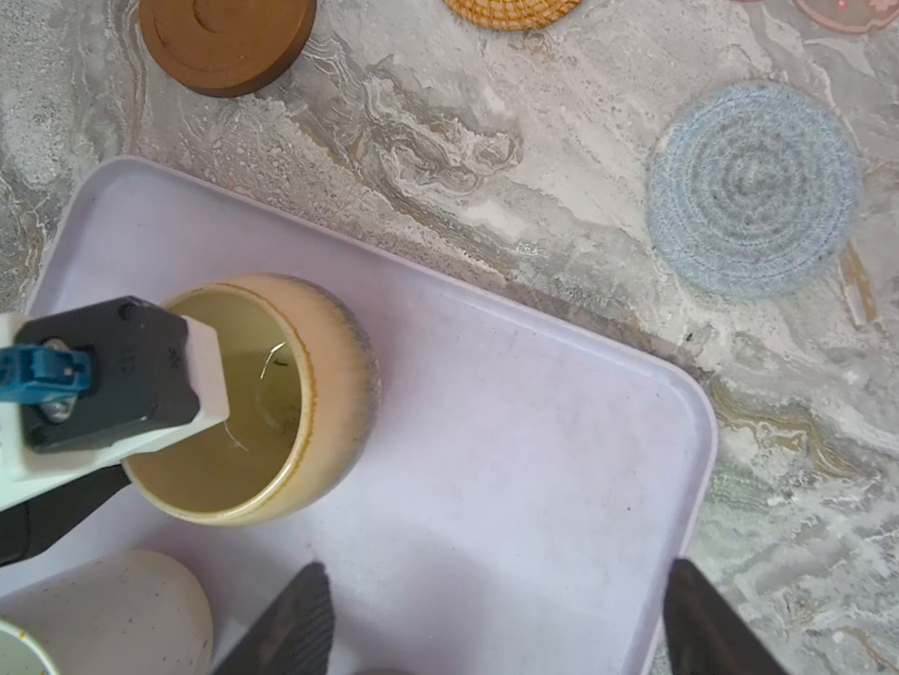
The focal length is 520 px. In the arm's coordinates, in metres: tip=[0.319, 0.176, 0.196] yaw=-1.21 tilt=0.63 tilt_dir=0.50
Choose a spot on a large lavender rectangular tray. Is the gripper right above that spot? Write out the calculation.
Large lavender rectangular tray: pixel (510, 454)
Where the gripper would land: (526, 461)
Error right in the picture ≈ -0.008 m
Error up in the picture ≈ 0.003 m
Picture right, in the arm's axes = (cos(yaw), sin(yaw)) = (cos(-1.21), sin(-1.21)) = (0.353, -0.936)
Picture up, in the arm's axes = (-sin(yaw), cos(yaw)) = (0.936, 0.353)
Move = error right · picture right + error up · picture up = -0.008 · (0.353, -0.936) + 0.003 · (0.936, 0.353) = (0.000, 0.009) m
Target = tip + move = (0.319, 0.176) + (0.000, 0.009) = (0.319, 0.185) m
Length of the move = √(0.000² + 0.009²) = 0.009 m
Lined up (within 0.02 m)? 0.009 < 0.02, so yes
